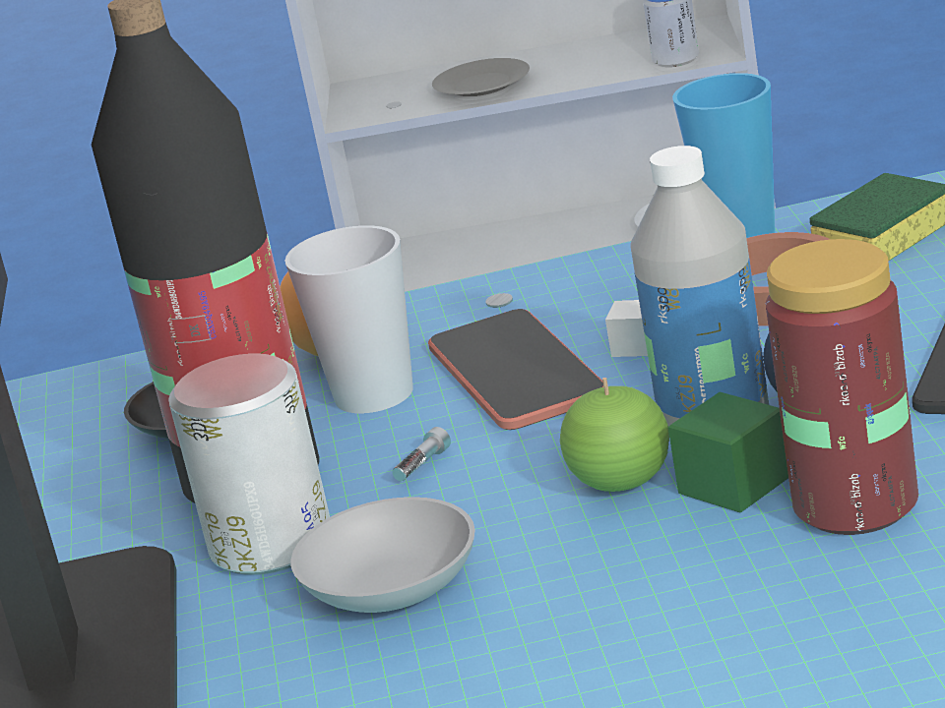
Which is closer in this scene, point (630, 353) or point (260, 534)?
point (260, 534)

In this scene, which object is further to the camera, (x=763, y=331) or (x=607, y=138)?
(x=607, y=138)

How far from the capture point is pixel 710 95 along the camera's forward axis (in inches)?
64.21

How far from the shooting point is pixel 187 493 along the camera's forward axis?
143.9cm

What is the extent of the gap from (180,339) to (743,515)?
1.134 feet

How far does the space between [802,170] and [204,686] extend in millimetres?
2513

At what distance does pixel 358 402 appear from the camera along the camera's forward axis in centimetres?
150.3

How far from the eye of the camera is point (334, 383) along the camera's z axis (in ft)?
4.938

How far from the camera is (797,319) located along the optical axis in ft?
3.989

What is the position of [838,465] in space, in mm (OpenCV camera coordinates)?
(195, 60, 1244)

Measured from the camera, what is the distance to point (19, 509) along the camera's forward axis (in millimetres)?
1209

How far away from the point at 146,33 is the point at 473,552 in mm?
348

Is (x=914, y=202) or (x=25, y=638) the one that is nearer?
(x=25, y=638)

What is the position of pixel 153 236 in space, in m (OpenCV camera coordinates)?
(-0.184, -0.068, 1.345)

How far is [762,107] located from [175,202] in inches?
17.72

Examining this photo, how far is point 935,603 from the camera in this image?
1.196m

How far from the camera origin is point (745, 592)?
1236 mm
